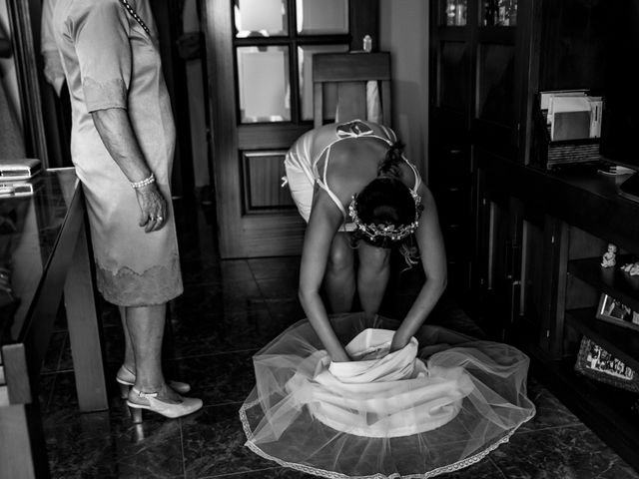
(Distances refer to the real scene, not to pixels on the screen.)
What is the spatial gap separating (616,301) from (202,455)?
1378 millimetres

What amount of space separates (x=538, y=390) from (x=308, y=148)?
1.25 metres

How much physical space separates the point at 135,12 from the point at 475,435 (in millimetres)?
1573

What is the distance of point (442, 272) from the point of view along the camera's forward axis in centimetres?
249

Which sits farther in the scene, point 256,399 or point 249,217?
point 249,217

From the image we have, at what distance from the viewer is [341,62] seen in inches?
147

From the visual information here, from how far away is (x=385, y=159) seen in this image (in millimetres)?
2383

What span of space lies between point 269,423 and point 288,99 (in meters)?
2.23

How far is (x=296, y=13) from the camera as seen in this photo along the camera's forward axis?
13.0ft

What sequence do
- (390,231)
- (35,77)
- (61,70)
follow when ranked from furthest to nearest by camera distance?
(35,77), (61,70), (390,231)

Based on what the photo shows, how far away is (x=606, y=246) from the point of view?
2.46 metres

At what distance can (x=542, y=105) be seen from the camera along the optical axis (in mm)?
2504

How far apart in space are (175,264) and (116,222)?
0.23 meters

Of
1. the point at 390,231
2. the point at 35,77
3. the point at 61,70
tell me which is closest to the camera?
the point at 390,231

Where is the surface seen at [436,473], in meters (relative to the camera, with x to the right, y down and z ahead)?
(0.32, 0.65, 2.08)

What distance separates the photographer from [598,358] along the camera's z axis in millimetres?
2428

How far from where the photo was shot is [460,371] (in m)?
2.42

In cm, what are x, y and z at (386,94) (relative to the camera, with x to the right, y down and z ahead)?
(34, -74, 384)

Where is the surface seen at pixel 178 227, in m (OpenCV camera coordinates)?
(-0.93, -0.08, 4.96)

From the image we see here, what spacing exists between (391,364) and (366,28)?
87.7 inches

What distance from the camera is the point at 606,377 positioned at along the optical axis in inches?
94.7

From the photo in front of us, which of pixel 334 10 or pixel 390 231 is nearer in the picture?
pixel 390 231

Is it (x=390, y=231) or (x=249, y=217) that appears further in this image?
(x=249, y=217)
